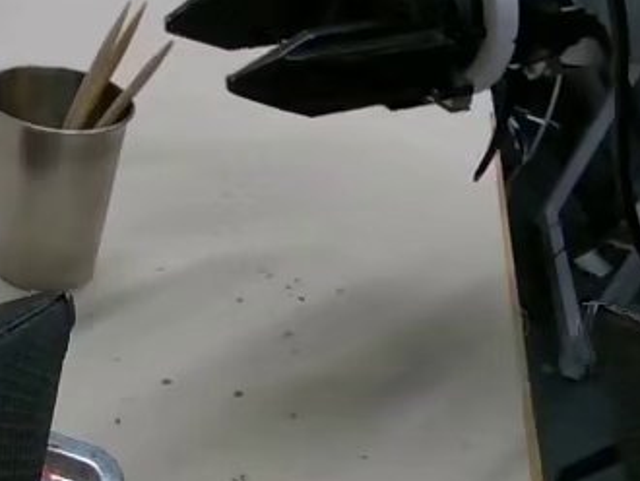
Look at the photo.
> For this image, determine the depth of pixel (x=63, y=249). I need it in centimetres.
approx. 33 centimetres
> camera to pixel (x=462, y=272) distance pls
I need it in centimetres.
approx. 46 centimetres
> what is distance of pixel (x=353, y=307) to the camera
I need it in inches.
approx. 16 inches
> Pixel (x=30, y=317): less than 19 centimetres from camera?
yes
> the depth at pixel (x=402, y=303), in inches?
approx. 16 inches
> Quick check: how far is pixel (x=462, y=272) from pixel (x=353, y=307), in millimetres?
approx. 92 millimetres
